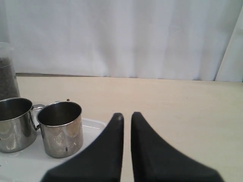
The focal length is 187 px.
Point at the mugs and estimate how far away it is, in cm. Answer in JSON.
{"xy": [14, 122], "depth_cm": 35.3}
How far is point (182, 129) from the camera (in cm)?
45.1
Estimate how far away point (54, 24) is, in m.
0.645
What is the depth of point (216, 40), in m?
0.651
